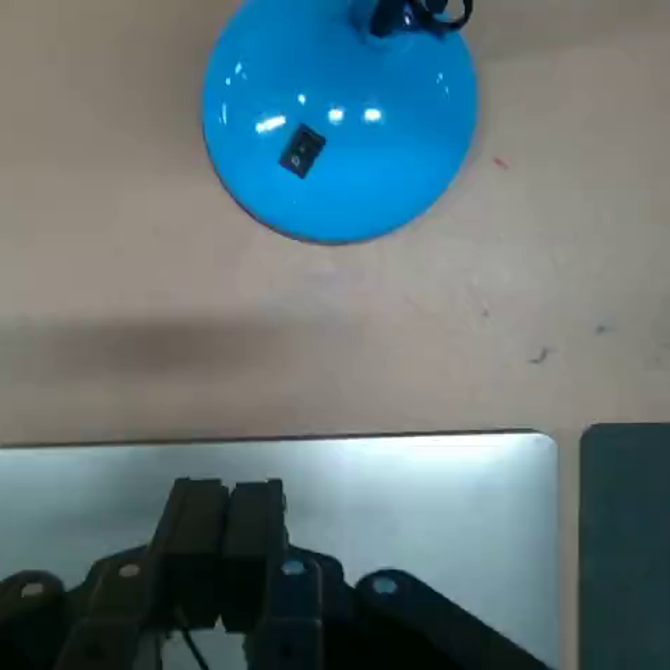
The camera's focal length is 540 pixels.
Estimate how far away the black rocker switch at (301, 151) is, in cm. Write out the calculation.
Physical span ~ 2.0 cm
Opposite edges: (290, 170), (313, 132)
Apparent span = sqrt((313 - 290)**2 + (170 - 132)**2) = 44 px
Depth = focal length * physical span / apparent span = 540 * 2.0 / 44 = 24.5 cm
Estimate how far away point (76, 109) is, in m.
0.287
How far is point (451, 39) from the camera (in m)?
0.264
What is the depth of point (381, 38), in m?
0.256
